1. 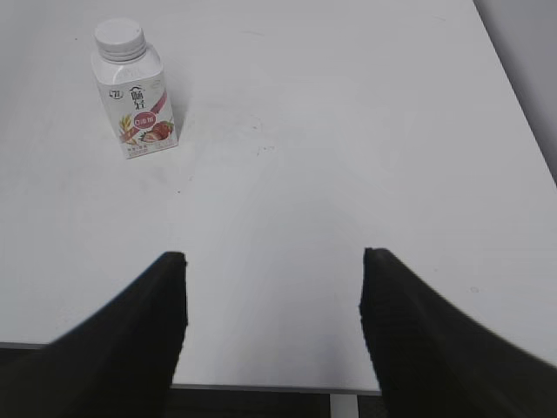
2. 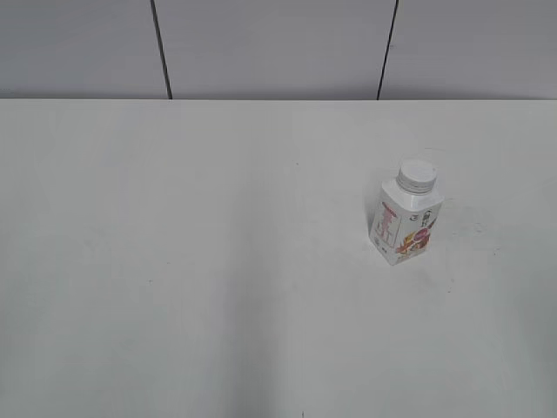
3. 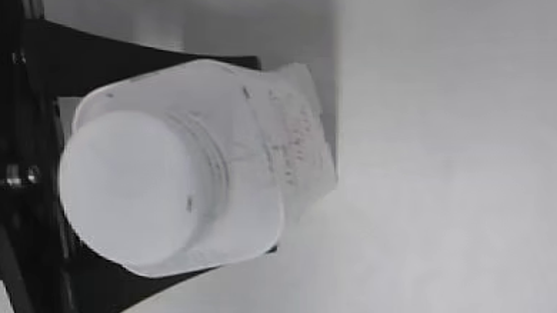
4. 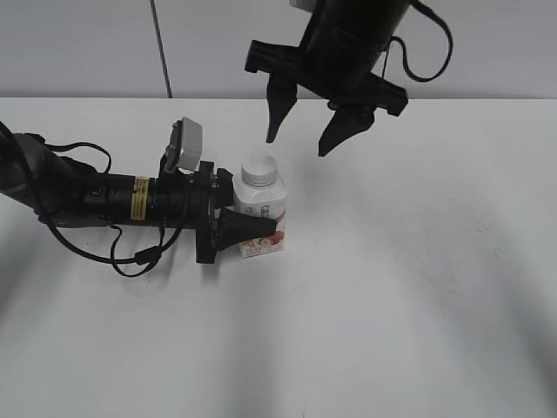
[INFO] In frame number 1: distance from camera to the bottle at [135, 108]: 37.8 centimetres.
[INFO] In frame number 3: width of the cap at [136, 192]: 3.8 centimetres.
